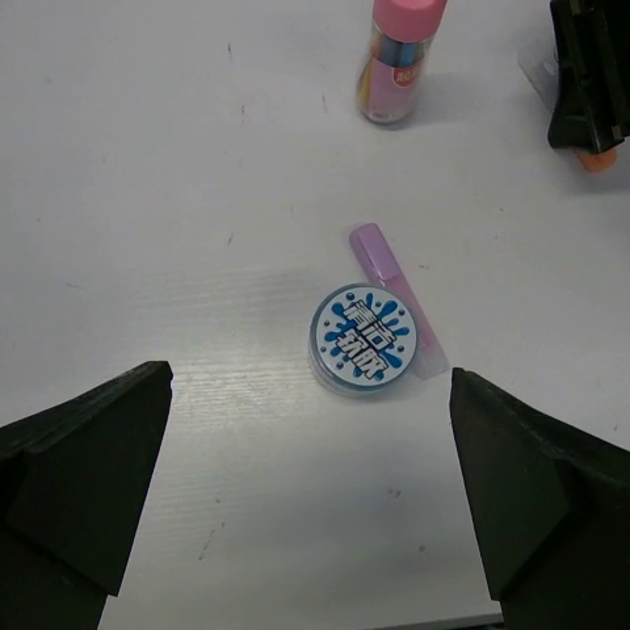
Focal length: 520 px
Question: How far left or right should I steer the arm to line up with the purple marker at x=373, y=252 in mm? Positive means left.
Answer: -36

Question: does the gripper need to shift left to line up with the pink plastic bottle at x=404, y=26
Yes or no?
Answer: No.

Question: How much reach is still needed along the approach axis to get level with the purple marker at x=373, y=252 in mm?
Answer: 186

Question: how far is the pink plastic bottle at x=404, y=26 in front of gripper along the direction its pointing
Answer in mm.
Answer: 243

